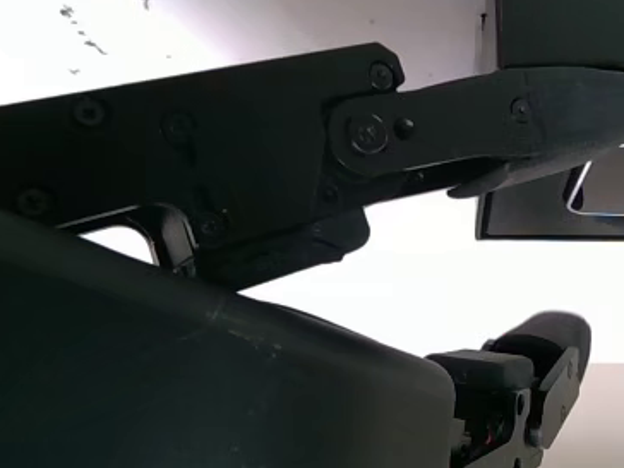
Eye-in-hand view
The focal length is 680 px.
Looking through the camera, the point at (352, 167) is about 8.8 centimetres away.
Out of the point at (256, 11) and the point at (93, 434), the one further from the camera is the point at (256, 11).
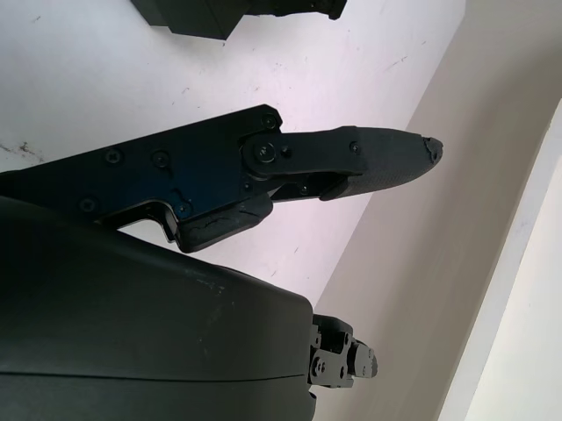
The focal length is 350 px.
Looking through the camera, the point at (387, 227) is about 55.4 centimetres away.
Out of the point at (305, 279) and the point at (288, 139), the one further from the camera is the point at (305, 279).
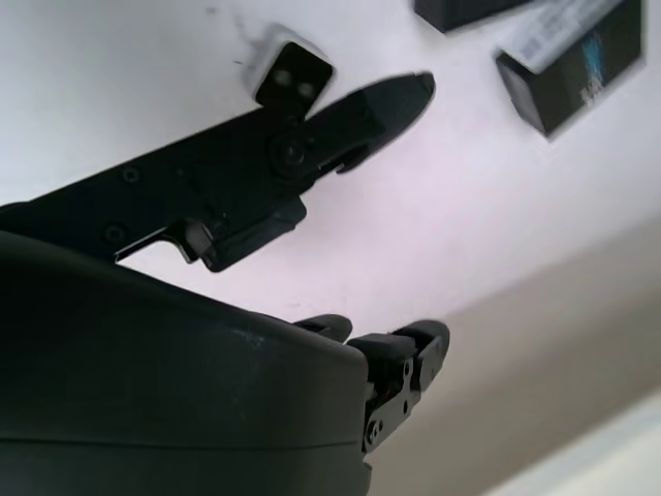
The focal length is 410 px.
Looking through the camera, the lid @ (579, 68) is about 31.6 centimetres away.
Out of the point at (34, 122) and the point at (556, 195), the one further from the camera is the point at (556, 195).
